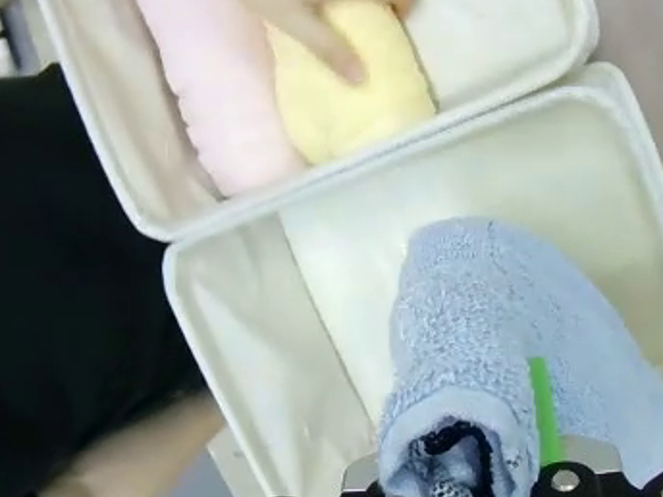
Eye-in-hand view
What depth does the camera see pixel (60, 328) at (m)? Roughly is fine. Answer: 0.50 metres.
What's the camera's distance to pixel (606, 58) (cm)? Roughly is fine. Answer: 40 centimetres.
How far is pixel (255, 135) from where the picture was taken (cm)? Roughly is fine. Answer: 43 centimetres.
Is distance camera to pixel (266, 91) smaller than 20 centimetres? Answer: No.
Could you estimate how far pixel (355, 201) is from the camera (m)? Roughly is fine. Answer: 0.50 metres.
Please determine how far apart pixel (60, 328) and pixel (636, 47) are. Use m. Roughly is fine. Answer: 0.45 metres.
